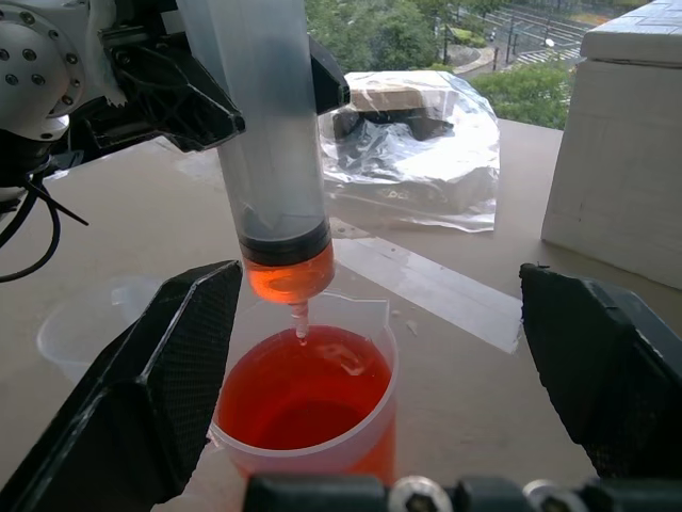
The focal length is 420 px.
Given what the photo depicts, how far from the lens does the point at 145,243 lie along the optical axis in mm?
424

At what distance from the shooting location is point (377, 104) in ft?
1.80

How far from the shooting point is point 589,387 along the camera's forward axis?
0.07 meters

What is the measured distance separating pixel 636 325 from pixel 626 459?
20 mm

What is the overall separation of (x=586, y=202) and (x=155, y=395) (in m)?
0.36

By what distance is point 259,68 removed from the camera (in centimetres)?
13.2

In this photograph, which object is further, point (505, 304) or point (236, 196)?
point (505, 304)

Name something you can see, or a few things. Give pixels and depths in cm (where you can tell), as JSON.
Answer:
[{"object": "syringe", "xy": [271, 161], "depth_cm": 14.9}, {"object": "cup", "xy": [309, 411]}]

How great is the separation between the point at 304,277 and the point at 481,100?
1.662 ft

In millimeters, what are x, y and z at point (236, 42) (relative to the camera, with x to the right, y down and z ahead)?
(-29, -66, 128)

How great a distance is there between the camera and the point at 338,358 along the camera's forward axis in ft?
0.72

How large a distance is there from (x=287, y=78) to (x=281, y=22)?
0.052ft

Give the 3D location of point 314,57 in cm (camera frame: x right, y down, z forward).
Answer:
(-0.6, -7.4, 15.4)

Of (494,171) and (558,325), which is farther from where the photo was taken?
(494,171)

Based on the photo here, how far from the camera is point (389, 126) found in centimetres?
53.8

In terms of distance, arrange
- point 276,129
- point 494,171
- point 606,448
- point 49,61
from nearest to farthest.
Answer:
point 606,448 → point 276,129 → point 49,61 → point 494,171

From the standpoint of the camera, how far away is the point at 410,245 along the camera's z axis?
0.39 m

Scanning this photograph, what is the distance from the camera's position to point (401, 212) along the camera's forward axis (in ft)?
1.41
